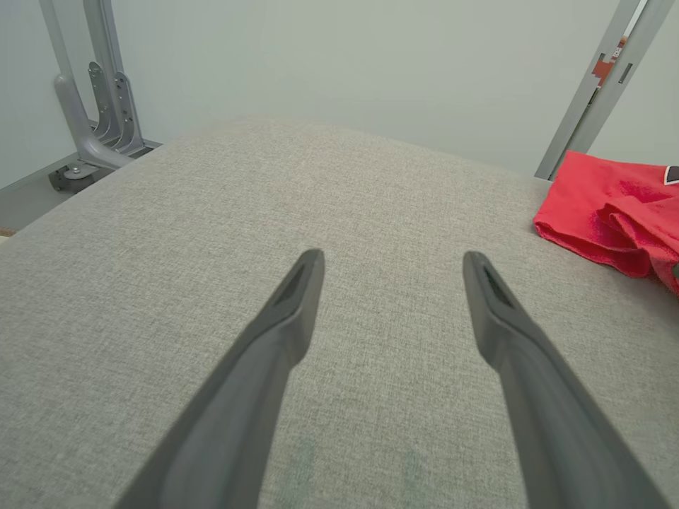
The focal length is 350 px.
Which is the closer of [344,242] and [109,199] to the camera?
[344,242]

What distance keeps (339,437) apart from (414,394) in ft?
0.14

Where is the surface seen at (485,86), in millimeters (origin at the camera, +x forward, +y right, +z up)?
(613, 275, 318)

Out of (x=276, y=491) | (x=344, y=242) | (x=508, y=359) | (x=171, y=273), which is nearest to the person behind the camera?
(x=508, y=359)

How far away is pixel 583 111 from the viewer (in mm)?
596

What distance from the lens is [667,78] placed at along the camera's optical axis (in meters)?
0.51

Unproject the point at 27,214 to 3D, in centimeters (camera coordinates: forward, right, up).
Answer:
(77.4, -65.0, 8.4)

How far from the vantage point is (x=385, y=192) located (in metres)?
0.31

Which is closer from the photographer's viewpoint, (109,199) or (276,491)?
(276,491)

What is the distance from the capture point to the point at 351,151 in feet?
1.25

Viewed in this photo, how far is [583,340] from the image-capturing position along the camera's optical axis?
20.8 centimetres

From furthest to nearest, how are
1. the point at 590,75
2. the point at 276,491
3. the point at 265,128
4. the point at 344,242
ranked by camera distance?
the point at 590,75 → the point at 265,128 → the point at 344,242 → the point at 276,491

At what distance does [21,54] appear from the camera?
2.128 ft

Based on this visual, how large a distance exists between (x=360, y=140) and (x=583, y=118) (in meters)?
0.50

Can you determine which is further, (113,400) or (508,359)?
(113,400)

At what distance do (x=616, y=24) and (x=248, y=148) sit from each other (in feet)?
2.06

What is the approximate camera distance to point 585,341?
0.681ft

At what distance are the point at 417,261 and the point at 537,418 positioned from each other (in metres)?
0.19

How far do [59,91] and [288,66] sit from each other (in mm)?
469

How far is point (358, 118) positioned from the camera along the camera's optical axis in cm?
72.7

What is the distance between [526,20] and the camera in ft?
1.75

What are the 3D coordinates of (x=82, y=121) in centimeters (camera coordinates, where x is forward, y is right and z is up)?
(78.7, -55.3, 28.9)

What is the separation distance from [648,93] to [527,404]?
30.14 inches
